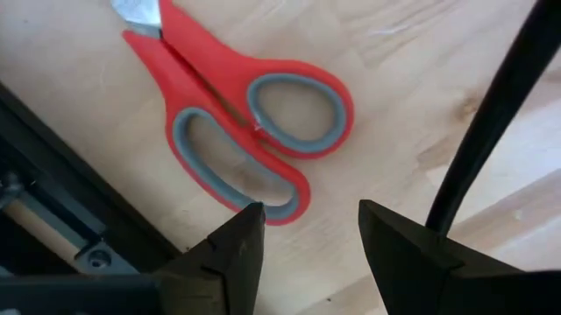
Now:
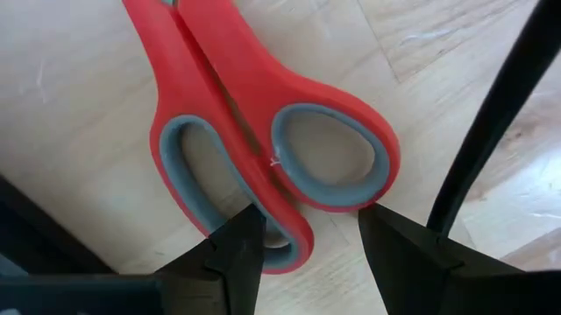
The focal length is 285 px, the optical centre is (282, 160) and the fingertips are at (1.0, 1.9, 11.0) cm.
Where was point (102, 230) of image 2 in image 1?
[143, 192]
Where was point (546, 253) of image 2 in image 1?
[511, 212]
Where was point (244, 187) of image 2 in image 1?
[244, 154]
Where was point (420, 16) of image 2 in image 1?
[382, 16]
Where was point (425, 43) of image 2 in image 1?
[387, 37]
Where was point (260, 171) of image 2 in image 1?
[252, 139]
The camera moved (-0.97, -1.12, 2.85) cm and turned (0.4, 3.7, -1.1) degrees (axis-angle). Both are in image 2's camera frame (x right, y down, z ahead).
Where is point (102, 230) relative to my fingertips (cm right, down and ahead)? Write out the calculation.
Same point in image 1: (143, 192)
Lens distortion: small
With the camera's turn undone = (143, 192) rotated by (-0.4, -3.7, 1.1) degrees = (119, 192)
Shift in y = 192 − 230 = -38 px
Pixels from centre = 192 − 160 = 32 px
Depth = (focal length × move down − pixels from centre × move ahead) ÷ shift = (285 × (-1.12) − 32 × 2.85) ÷ (-38) = (-319.2 − 91.2) ÷ (-38) = -410.4 ÷ (-38) = 10.8 cm
Right of the camera = (x − centre x) × depth ÷ focal length = (102 − 282) × 10.8 ÷ 285 = -6.8 cm
Down from the camera = (y − centre y) × depth ÷ focal length = (230 − 160) × 10.8 ÷ 285 = 2.7 cm
Offset = (right, down, depth) − fingertips = (-6.8, 2.7, 10.8) − (1.0, 1.9, 11.0) = (-7.8, 0.8, -0.2) cm
Is that point where the fingertips would close? no
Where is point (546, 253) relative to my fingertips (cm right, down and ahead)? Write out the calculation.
Same point in image 1: (511, 212)
Lens distortion: small
With the camera's turn undone = (511, 212) rotated by (-0.4, -3.7, 1.1) degrees = (481, 216)
Shift in x = 481 − 546 = -65 px
Pixels from centre = 481 − 282 = 199 px
Depth = (focal length × move right − pixels from centre × move ahead) ÷ shift = (285 × (-0.97) − 199 × 2.85) ÷ (-65) = (-276.45 − 567.15) ÷ (-65) = -843.6 ÷ (-65) = 13.0 cm
Right of the camera ≈ 12.2 cm
Down from the camera ≈ 4.3 cm
Offset = (right, down, depth) − fingertips = (12.2, 4.3, 13.0) − (1.0, 1.9, 11.0) = (11.2, 2.4, 2.0) cm
Is that point where the fingertips would close? no
